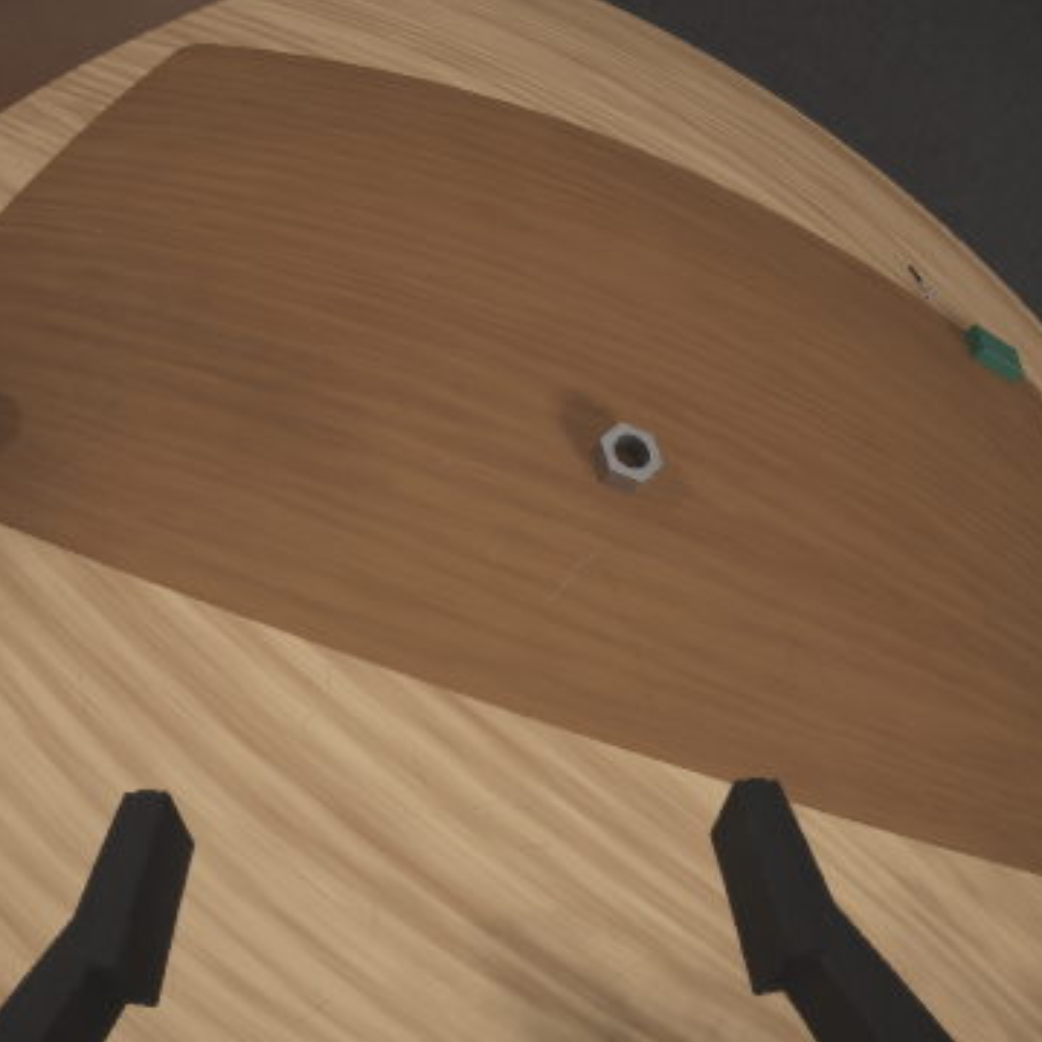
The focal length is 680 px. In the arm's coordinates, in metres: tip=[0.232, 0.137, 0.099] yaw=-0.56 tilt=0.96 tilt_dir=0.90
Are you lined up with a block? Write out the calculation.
Block: pixel (994, 352)
Spot straight below the gripper: (415, 821)
Gap right in the picture ≈ 0.316 m
Gap up in the picture ≈ 0.213 m
Picture right, in the arm's axes = (cos(yaw), sin(yaw)) = (cos(-0.56), sin(-0.56)) = (0.847, -0.531)
Picture up, in the arm's axes = (-sin(yaw), cos(yaw)) = (0.531, 0.847)
Move = gap right × picture right + gap up × picture up = 0.316 × (0.847, -0.531) + 0.213 × (0.531, 0.847) = (0.381, 0.013) m
New position = tip + move = (0.232, 0.137) + (0.381, 0.013) = (0.613, 0.150) m
Distance to move = √(0.381² + 0.013²) = 0.381 m
Lined up (within 0.02 m)? 0.381 ≥ 0.02, so no
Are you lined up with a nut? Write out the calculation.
Nut: pixel (634, 448)
Spot straight below the gripper: (415, 821)
Gap right in the picture ≈ 0.073 m
Gap up in the picture ≈ 0.115 m
Picture right, in the arm's axes = (cos(yaw), sin(yaw)) = (cos(-0.56), sin(-0.56)) = (0.847, -0.531)
Picture up, in the arm's axes = (-sin(yaw), cos(yaw)) = (0.531, 0.847)
Move = gap right × picture right + gap up × picture up = 0.073 × (0.847, -0.531) + 0.115 × (0.531, 0.847) = (0.123, 0.059) m
New position = tip + move = (0.232, 0.137) + (0.123, 0.059) = (0.355, 0.196) m
Distance to move = √(0.123² + 0.059²) = 0.136 m
Lined up (within 0.02 m)? 0.136 ≥ 0.02, so no
